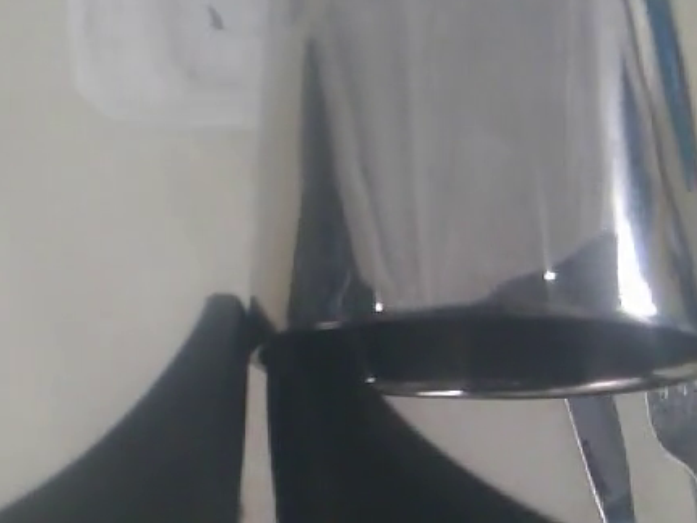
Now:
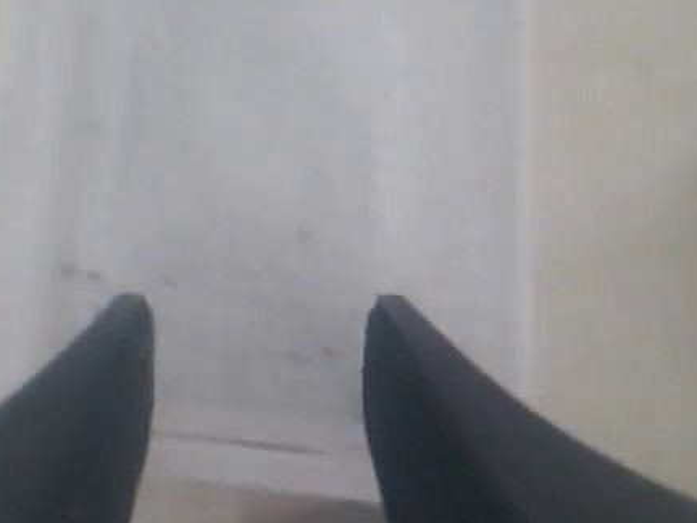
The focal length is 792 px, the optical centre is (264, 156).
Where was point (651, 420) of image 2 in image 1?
out of view
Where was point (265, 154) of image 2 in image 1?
out of view
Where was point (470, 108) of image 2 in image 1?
out of view
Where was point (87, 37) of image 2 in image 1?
out of view
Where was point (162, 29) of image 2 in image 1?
out of view
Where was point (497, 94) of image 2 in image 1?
out of view
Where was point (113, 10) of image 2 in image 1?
out of view
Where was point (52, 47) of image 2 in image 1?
out of view
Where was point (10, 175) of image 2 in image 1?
out of view
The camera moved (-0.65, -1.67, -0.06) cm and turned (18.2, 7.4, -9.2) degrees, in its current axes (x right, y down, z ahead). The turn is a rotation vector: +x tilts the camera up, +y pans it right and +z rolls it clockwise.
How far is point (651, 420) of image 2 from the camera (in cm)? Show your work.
In image 1: out of view, so can't triangulate
Depth by eye ≈ 30.9 cm
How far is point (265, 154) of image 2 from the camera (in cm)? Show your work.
In image 1: out of view, so can't triangulate
Depth by eye ≈ 32.9 cm
